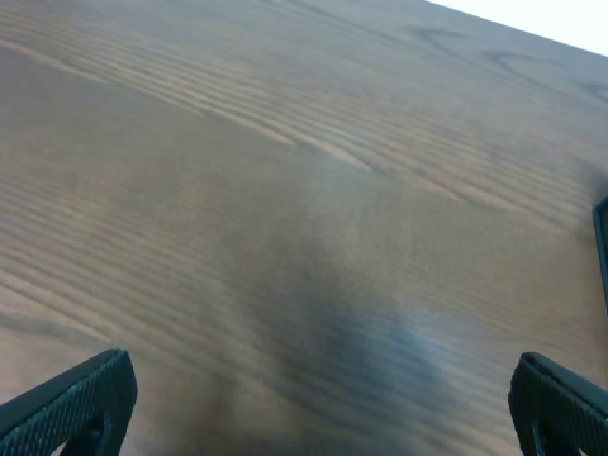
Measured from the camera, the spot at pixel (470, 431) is 0.203 meters away.
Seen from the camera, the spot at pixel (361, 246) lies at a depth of 0.265 meters.
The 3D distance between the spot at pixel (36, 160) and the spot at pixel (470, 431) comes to 0.306 meters.
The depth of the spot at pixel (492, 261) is 0.272 meters.
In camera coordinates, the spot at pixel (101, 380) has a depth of 0.084 meters.
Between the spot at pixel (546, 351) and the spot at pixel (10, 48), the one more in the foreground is the spot at pixel (546, 351).
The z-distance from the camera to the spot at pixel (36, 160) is 0.274 meters.
